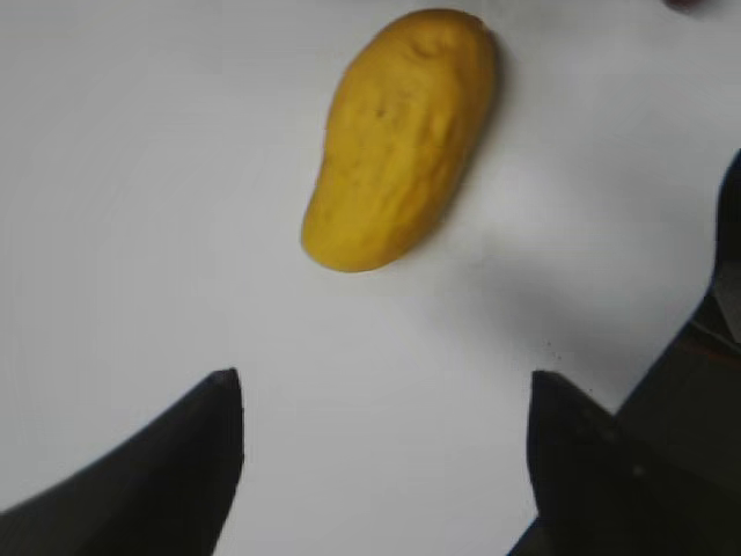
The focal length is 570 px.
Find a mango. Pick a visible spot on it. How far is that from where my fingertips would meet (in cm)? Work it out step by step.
Where the fingertips would meet: pixel (381, 409), depth ≈ 12.0 cm
Mango: pixel (401, 137), depth ≈ 23.3 cm
Ahead = object depth − fingertip depth = 23.3 − 12.0 = 11.3 cm
Right of the fingertips ≈ 1.0 cm
Down from the fingertips ≈ -8.2 cm
Straight-line distance = √(ahead² + right² + down²) = √(11.3² + 1.0² + (-8.2)²) = 14.0 cm
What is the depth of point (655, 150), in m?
0.252
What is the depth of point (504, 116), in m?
0.267
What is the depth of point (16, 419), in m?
0.360
